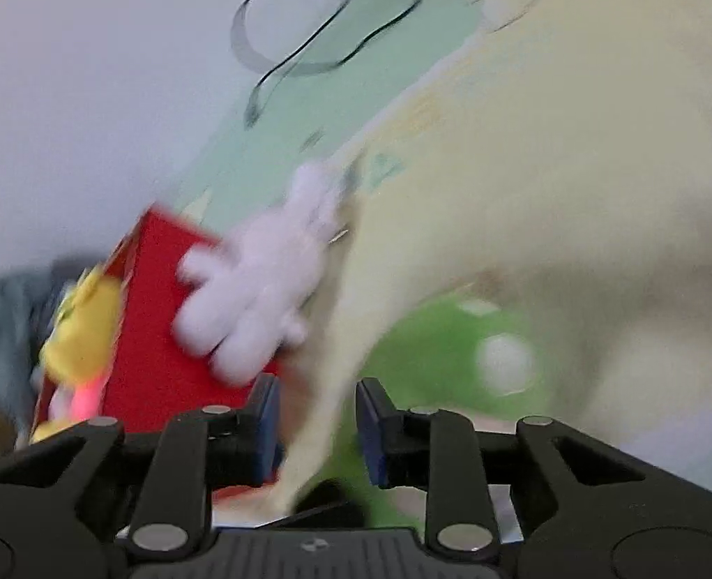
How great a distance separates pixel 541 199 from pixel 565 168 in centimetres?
2.1

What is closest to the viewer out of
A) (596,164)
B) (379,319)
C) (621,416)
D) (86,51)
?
(621,416)

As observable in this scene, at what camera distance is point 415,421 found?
10.1cm

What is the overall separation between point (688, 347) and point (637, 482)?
0.442 ft

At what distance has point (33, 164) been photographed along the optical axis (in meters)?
0.793

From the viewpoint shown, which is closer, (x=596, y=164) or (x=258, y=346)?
(x=596, y=164)

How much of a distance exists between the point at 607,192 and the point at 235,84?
24.30 inches

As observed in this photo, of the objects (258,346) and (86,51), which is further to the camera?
(86,51)

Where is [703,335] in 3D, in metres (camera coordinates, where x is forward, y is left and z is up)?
(0.166, -0.134, -0.020)

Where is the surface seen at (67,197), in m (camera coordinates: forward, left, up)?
(0.869, 0.550, 0.172)

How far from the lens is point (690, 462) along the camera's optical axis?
0.153m

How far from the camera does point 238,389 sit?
354mm

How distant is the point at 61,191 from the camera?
2.806 ft

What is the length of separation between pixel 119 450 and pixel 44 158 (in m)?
0.908

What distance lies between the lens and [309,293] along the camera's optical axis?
375 millimetres

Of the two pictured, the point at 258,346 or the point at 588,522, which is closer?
the point at 588,522

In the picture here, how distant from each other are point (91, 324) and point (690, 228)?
399 millimetres

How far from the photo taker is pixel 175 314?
13.51 inches

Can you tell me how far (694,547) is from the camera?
0.165ft

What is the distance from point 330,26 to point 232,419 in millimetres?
610

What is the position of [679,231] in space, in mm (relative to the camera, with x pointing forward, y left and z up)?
(188, -138, 22)

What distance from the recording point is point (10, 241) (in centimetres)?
96.0

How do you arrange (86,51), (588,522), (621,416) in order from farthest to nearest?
(86,51), (621,416), (588,522)
